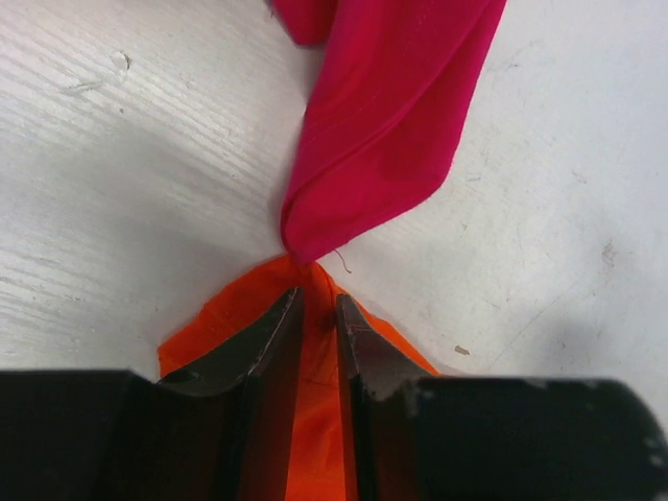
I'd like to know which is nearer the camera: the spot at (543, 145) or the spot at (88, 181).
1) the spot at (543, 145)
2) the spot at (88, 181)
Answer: 2
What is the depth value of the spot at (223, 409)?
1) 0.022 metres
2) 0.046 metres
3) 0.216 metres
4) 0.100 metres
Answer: 2
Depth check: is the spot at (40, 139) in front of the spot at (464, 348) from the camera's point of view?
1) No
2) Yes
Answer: 2
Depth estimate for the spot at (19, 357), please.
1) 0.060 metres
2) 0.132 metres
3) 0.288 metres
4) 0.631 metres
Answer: 2
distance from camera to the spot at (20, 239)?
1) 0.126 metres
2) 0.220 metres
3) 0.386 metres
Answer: 1
